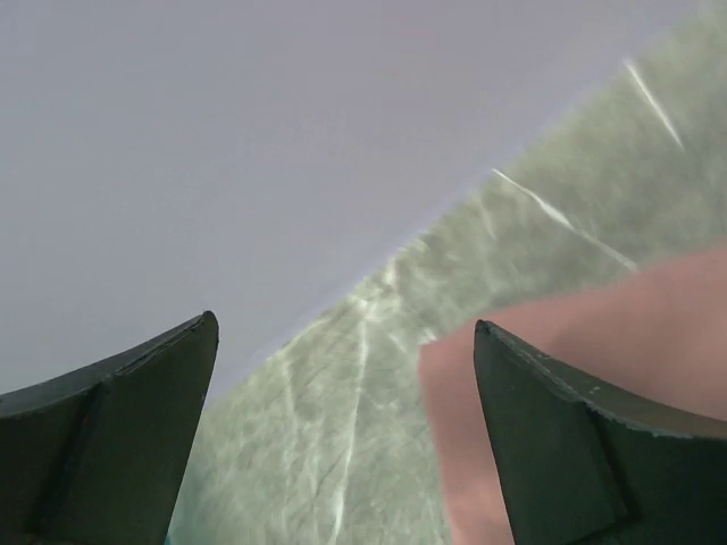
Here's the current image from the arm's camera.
Let me check the distance from the spot at pixel (x=316, y=375) to the spot at pixel (x=33, y=519). Give it in metres. Digits only.
Answer: 0.227
Let me check the distance from the spot at pixel (x=300, y=459) to the spot at pixel (x=425, y=299). Give it in metres. Digits only.
Answer: 0.128
Let me check the distance from the spot at pixel (x=560, y=58) to the spot at pixel (x=365, y=282). Give it in metres. Digits only.
Answer: 0.172
What's nearer the camera in this picture, the spot at pixel (x=365, y=282) or the spot at pixel (x=560, y=58)?
Answer: spot at pixel (x=560, y=58)
Estimate the camera's range to the spot at pixel (x=482, y=307). Give it in metres. Digits only.
Answer: 0.248
I want to know how far the spot at pixel (x=425, y=299) is from the camera. Give it in metres. Digits only.
Answer: 0.269
which one closer to camera, the spot at pixel (x=33, y=519) or the spot at pixel (x=300, y=459)?
Answer: spot at pixel (x=33, y=519)
